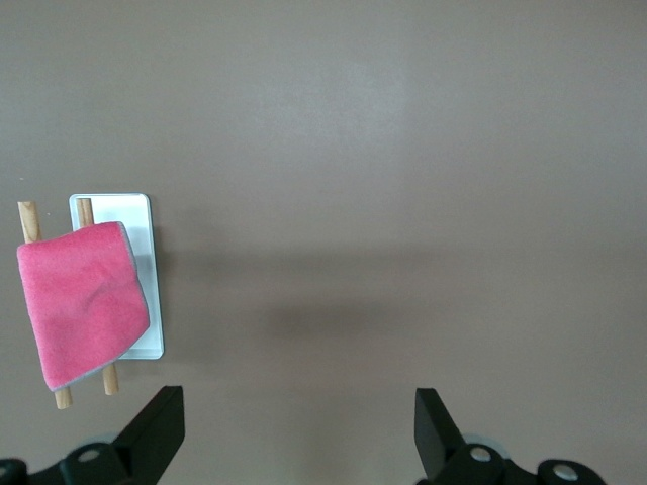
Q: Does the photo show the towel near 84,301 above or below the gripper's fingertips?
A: above
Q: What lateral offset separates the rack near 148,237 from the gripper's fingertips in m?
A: 0.235 m left
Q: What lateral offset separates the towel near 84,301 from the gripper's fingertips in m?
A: 0.261 m left
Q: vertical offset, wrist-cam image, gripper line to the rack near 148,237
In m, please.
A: 0.042 m up
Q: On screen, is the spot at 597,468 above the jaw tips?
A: no
